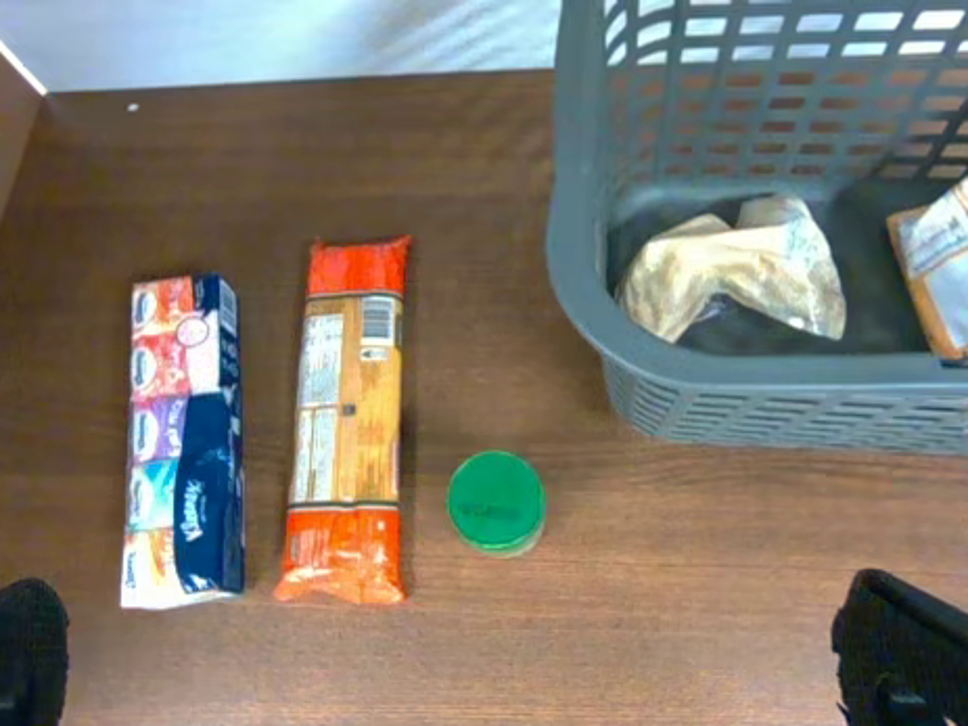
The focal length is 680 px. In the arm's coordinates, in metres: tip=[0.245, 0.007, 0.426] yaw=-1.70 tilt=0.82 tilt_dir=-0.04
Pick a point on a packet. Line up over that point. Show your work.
Packet: at (339, 553)
Going straight down, the gripper lands at: (542, 634)
Error right in the image ≈ -0.149 m
Error up in the image ≈ 0.054 m
Image right, in the arm's axes = (cos(yaw), sin(yaw)) = (cos(-1.70), sin(-1.70)) = (-0.129, -0.992)
Image up, in the arm's axes = (-sin(yaw), cos(yaw)) = (0.992, -0.129)
Move = error right · image right + error up · image up = -0.149 · (-0.129, -0.992) + 0.054 · (0.992, -0.129) = (0.073, 0.141) m
Goal = tip + move = (0.245, 0.007) + (0.073, 0.141) = (0.318, 0.148) m
Distance to move = √(0.073² + 0.141²) = 0.159 m
Lined up before moving (within 0.02 m)? 0.159 ≥ 0.02, so no
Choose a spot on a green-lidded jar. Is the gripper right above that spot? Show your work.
Green-lidded jar: at (498, 494)
Going straight down, the gripper lands at: (542, 634)
Error right in the image ≈ -0.026 m
Error up in the image ≈ 0.086 m
Image right, in the arm's axes = (cos(yaw), sin(yaw)) = (cos(-1.70), sin(-1.70)) = (-0.129, -0.992)
Image up, in the arm's axes = (-sin(yaw), cos(yaw)) = (0.992, -0.129)
Move = error right · image right + error up · image up = -0.026 · (-0.129, -0.992) + 0.086 · (0.992, -0.129) = (0.089, 0.015) m
Goal = tip + move = (0.245, 0.007) + (0.089, 0.015) = (0.334, 0.022) m
Distance to move = √(0.089² + 0.015²) = 0.090 m
Lined up (within 0.02 m)? 0.090 ≥ 0.02, so no
